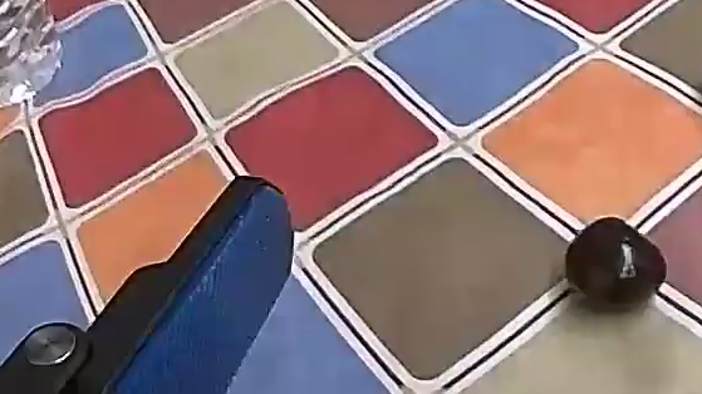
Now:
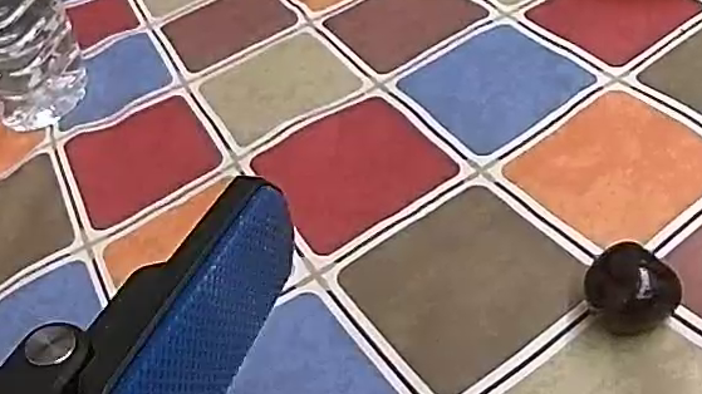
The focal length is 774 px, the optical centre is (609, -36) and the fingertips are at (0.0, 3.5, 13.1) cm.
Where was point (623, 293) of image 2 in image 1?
[606, 273]
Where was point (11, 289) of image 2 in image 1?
out of view
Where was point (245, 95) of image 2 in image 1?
[220, 67]
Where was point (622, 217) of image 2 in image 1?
[605, 190]
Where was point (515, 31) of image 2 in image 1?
out of view
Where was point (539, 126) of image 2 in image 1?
[520, 95]
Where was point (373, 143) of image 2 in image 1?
[350, 114]
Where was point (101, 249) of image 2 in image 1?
[75, 228]
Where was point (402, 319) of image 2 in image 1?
[379, 297]
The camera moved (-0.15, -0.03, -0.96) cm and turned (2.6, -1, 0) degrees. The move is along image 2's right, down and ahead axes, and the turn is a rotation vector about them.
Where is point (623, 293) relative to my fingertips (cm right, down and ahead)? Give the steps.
Same point in image 1: (606, 273)
Lens distortion: too large to triangulate
Estimated depth ≈ 21.1 cm
Right of the camera ≈ 0.4 cm
Down from the camera ≈ 9.6 cm
From the fingertips = (right, down, depth) - fingertips = (0.4, 9.6, 21.1) - (0.0, 3.5, 13.1) = (0.4, 6.1, 8.0) cm
Between the fingers? no
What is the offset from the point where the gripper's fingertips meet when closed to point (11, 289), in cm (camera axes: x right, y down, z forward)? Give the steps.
Same point in image 1: out of view, so can't triangulate
Estimated depth ≈ 21.6 cm
Right of the camera ≈ -23.5 cm
Down from the camera ≈ 12.8 cm
From the fingertips = (right, down, depth) - fingertips = (-23.5, 12.8, 21.6) - (0.0, 3.5, 13.1) = (-23.5, 9.3, 8.5) cm
Between the fingers? no
